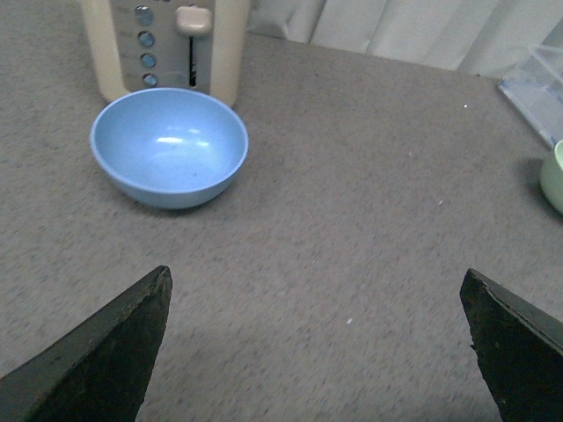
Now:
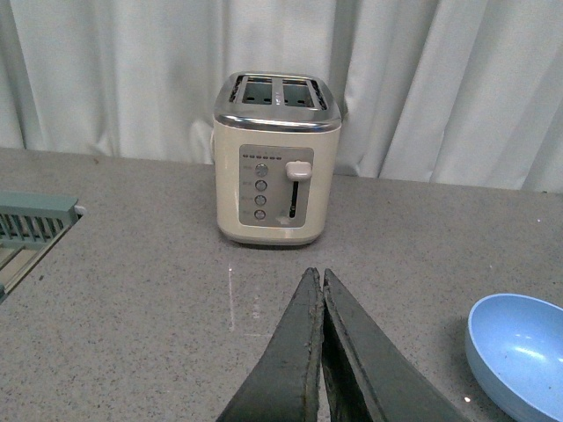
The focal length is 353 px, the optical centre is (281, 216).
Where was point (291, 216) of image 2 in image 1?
[192, 84]
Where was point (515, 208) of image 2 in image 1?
[446, 91]
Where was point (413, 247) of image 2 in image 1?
[336, 129]
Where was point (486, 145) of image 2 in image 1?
[432, 13]
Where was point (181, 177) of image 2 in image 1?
[54, 20]
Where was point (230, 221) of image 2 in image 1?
[112, 87]
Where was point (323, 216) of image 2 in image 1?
[233, 87]
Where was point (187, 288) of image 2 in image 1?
[60, 172]
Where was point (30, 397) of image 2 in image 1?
out of view
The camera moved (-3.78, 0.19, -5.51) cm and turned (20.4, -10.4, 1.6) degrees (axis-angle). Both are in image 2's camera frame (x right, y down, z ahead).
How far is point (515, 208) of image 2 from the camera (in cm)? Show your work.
Match in image 1: (446, 91)
Lens distortion: small
Without the rotation = (446, 91) rotated by (-20.4, 10.4, -1.6) degrees = (516, 210)
Disparity in y = 210 − 208 = 2 px, too small to triangulate
Estimated depth ≈ 64.4 cm
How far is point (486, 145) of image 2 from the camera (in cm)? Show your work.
Match in image 1: (432, 13)
Lens distortion: small
Without the rotation = (432, 13) rotated by (-20.4, 10.4, -1.6) degrees = (485, 142)
Disparity in y = 142 − 145 = -3 px, too small to triangulate
Estimated depth ≈ 64.6 cm
